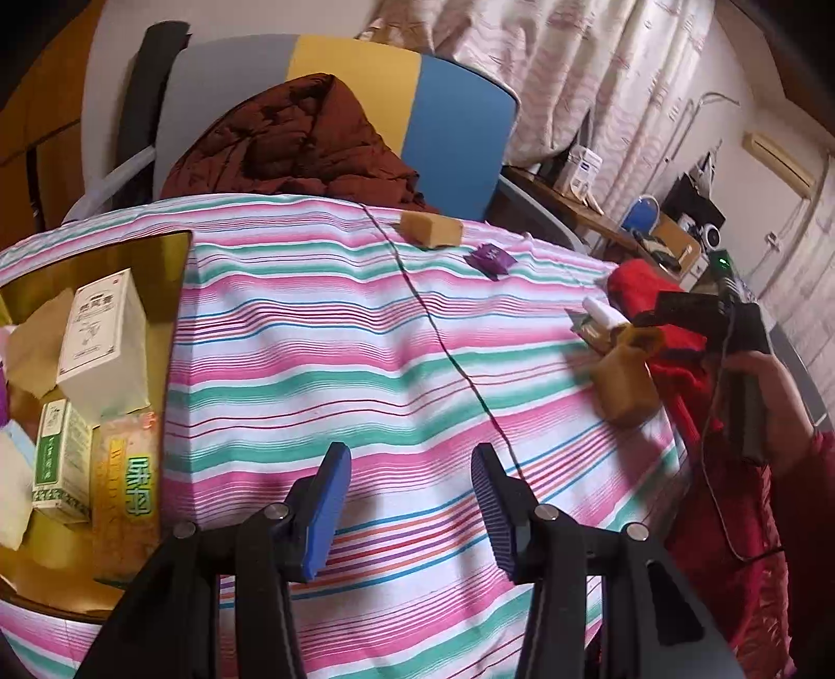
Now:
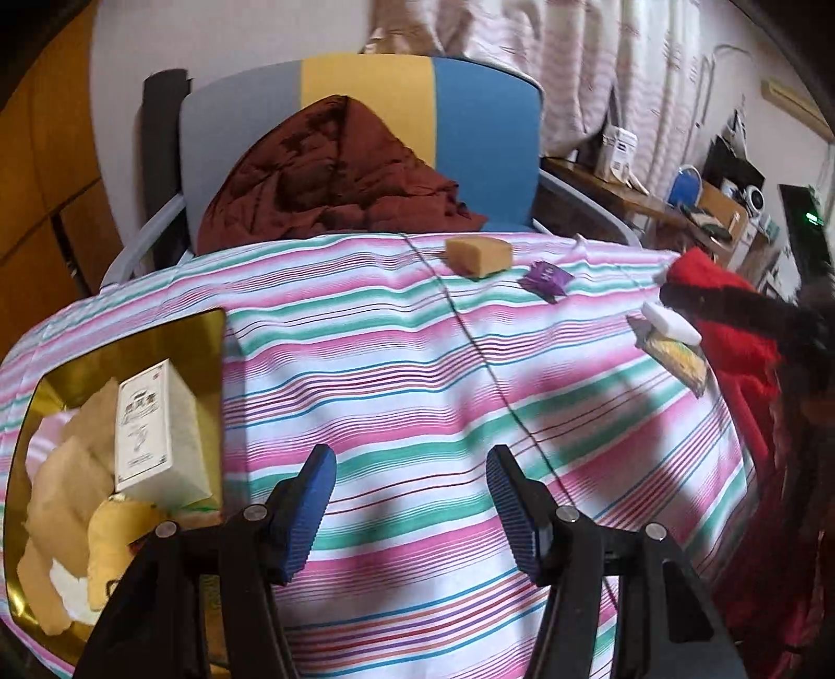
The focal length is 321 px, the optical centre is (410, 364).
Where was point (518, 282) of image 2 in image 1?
[464, 258]
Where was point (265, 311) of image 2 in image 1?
[225, 248]
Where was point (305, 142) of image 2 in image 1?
[282, 113]
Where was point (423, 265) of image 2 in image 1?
[377, 230]
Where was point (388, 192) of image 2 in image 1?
[351, 171]
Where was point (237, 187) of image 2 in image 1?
[209, 146]
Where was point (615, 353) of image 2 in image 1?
[550, 331]
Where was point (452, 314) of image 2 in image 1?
[399, 272]
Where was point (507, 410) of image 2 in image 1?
[444, 355]
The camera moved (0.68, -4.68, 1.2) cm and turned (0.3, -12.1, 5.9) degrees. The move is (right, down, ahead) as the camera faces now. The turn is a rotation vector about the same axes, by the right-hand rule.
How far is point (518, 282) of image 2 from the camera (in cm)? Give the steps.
Same point in image 1: (464, 258)
Lens distortion: small
Corrected for the turn = (464, 258) rotated by (-0.3, 12.1, -5.9) degrees = (525, 245)
Parallax in y = 245 - 282 = -37 px
Pixels from centre = 245 - 364 = -119 px
Depth = (focal length × move down - pixels from centre × move ahead) / parallax = (321 × (-4.68) - (-119) × 1.2) / (-37) = (-1502.28 - (-142.8)) / (-37) = -1359.48 / (-37) = 36.7 cm
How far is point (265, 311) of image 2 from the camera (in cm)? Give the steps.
Same point in image 1: (225, 248)
Lens distortion: too large to triangulate
Depth ≈ 30.1 cm
